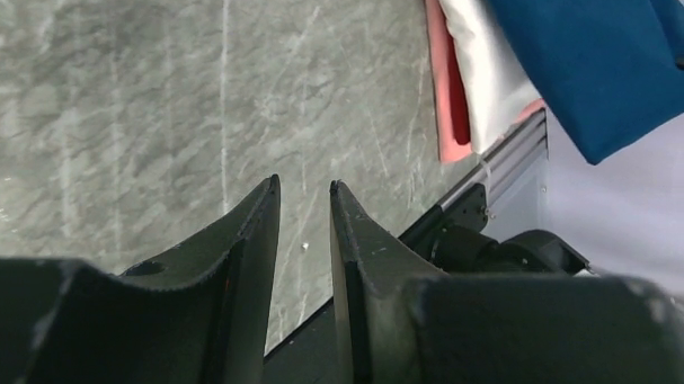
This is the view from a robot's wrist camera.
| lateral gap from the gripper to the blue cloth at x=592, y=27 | 228 mm right |
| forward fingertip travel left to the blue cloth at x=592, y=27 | 224 mm |
